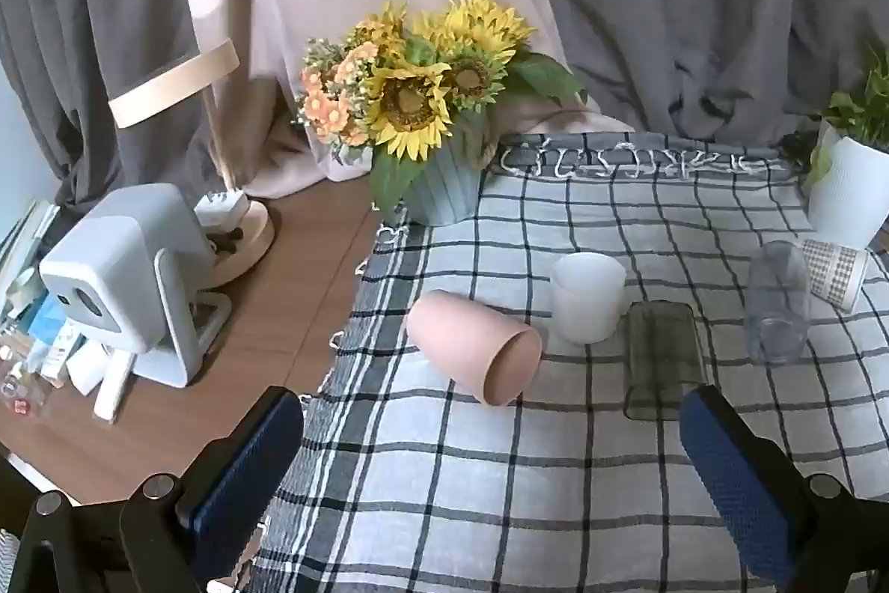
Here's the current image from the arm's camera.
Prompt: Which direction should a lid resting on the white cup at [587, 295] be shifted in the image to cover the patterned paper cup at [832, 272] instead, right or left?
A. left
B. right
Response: B

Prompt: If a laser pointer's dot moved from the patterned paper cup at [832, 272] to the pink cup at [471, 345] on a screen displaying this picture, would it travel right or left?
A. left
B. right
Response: A

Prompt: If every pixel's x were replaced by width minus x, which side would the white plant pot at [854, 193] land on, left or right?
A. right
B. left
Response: B

